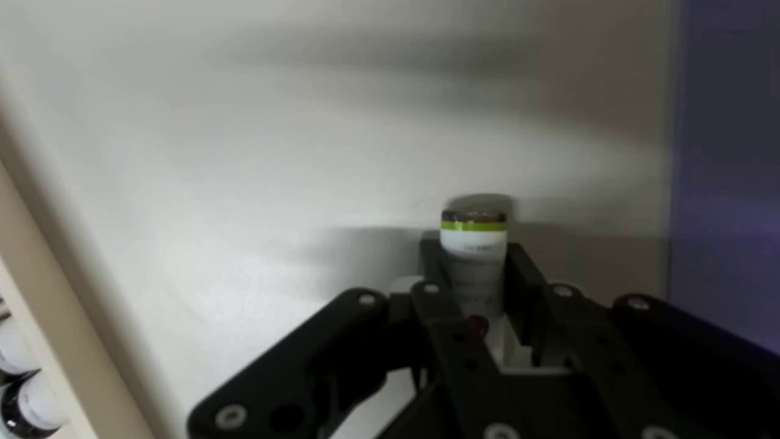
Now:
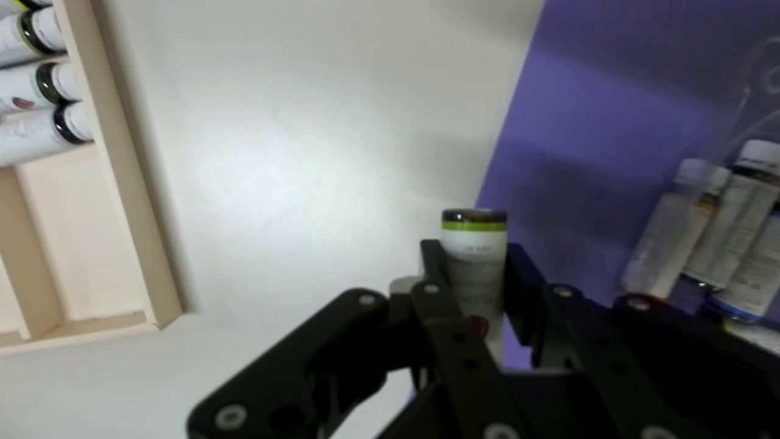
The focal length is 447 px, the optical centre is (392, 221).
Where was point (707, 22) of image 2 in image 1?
out of view
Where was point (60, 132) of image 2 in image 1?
[14, 433]
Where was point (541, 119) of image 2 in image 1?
[721, 212]
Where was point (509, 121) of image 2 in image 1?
[678, 227]
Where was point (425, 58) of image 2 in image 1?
[536, 173]
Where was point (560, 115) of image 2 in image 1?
[746, 201]
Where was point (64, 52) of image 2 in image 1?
[4, 300]
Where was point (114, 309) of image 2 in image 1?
out of view
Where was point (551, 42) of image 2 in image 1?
[704, 110]
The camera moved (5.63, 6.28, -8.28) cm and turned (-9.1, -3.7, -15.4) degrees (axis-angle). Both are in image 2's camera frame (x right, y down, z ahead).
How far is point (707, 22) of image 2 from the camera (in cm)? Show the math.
In image 1: out of view, so can't triangulate
Estimated depth: about 23.0 cm
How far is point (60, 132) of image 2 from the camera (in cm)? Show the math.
In image 1: (14, 433)
Lens distortion: small
Without the rotation = (14, 433) rotated by (9.1, 3.7, 15.4) degrees = (46, 252)
Disparity in y = 252 - 132 = 120 px
Pixels from centre = 252 - 221 = 31 px
Depth = (focal length * move down - pixels from centre * move ahead) / disparity = (447 * 6.28 - 31 * (-8.28)) / 120 = (2807.16 - (-256.68)) / 120 = 3063.84 / 120 = 25.5 cm
